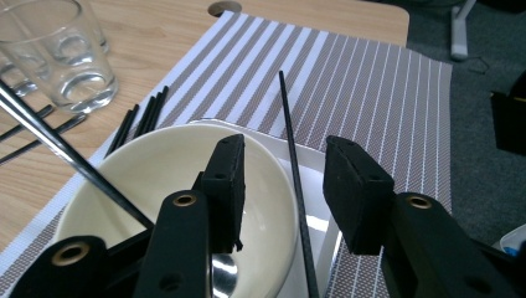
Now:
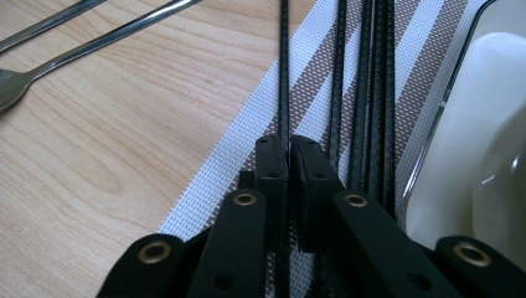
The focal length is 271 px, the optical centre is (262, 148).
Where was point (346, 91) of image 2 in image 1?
hidden
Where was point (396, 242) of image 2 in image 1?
on the gripper
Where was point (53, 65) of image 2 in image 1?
out of view
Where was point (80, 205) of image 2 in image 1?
out of view
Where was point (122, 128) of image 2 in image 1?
out of view
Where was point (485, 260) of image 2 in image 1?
on the gripper
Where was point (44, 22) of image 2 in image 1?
out of view
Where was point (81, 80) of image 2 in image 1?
out of view
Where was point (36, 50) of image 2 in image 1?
out of view
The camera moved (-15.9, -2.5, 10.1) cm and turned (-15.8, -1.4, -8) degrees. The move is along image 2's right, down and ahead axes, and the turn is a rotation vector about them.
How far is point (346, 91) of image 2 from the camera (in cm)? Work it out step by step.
In image 1: hidden, so can't triangulate
Estimated depth ≈ 12.7 cm
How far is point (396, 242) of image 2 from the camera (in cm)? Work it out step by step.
In image 1: it moves with the camera, so can't triangulate
Estimated depth ≈ 5.7 cm
